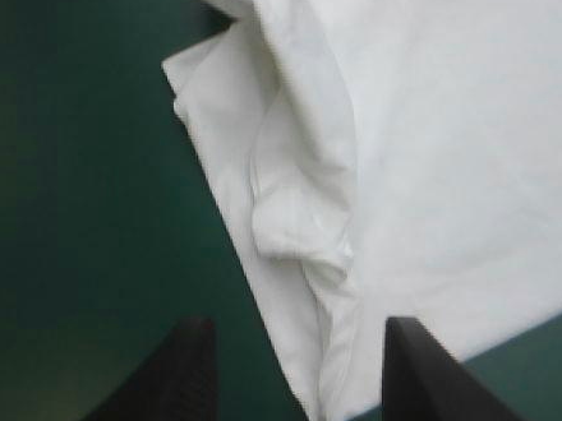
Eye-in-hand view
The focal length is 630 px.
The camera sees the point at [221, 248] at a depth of 13.9 in.
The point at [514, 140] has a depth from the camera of 13.8 in.
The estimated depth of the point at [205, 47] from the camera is 14.8 in.
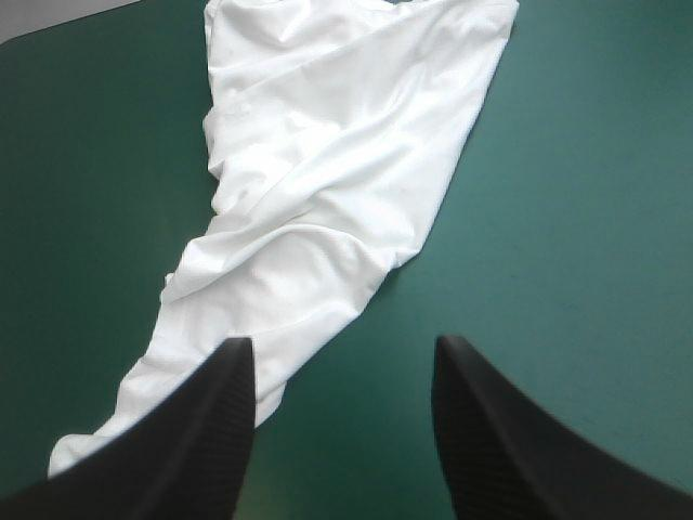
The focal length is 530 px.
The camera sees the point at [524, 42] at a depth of 18.6 in.
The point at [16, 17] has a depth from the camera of 23.3 in.
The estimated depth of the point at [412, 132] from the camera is 17.7 in.
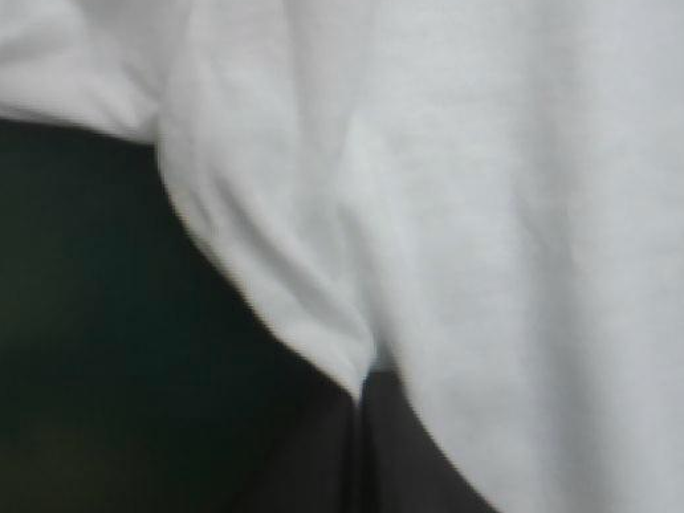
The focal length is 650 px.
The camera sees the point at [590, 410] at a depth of 4.8 in.
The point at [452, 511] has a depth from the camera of 2.9 in.
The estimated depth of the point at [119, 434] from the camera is 4.6 in.
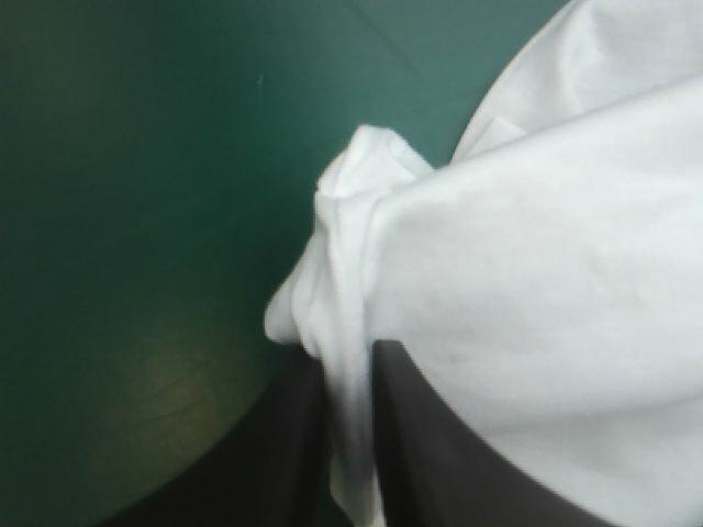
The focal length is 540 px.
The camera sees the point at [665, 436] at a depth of 5.8 in.
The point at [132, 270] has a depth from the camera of 6.6 in.
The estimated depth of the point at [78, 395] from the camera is 6.6 in.
